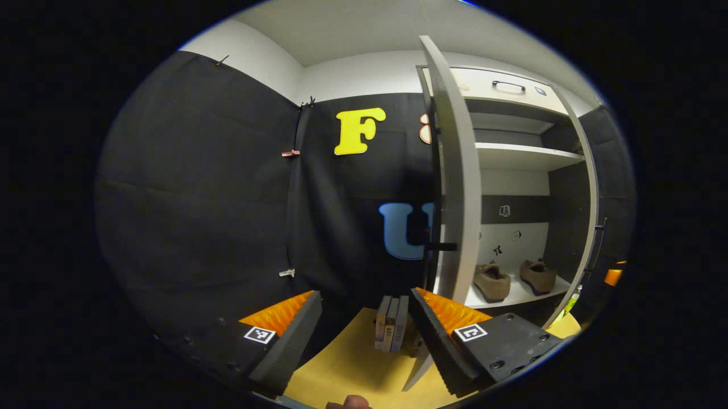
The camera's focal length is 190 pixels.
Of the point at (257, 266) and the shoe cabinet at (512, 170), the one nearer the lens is the shoe cabinet at (512, 170).
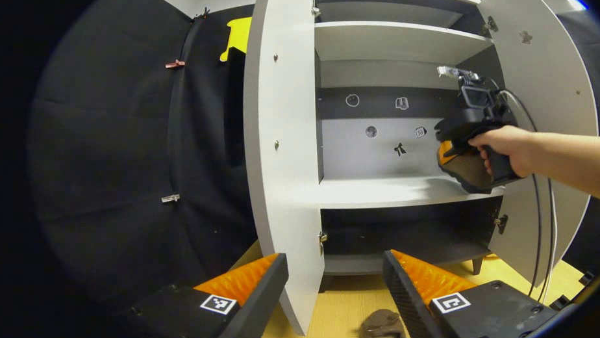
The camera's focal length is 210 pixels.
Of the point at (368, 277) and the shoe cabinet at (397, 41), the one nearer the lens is the shoe cabinet at (397, 41).
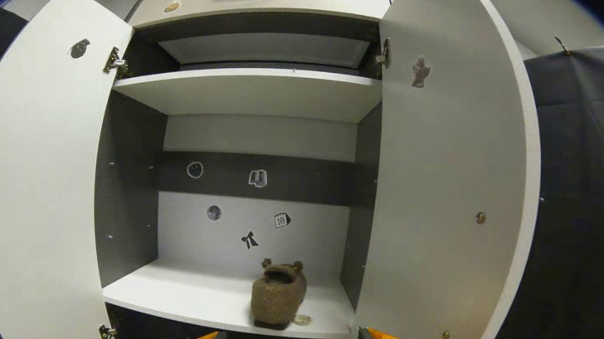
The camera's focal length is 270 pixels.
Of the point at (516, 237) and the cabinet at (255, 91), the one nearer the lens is the point at (516, 237).
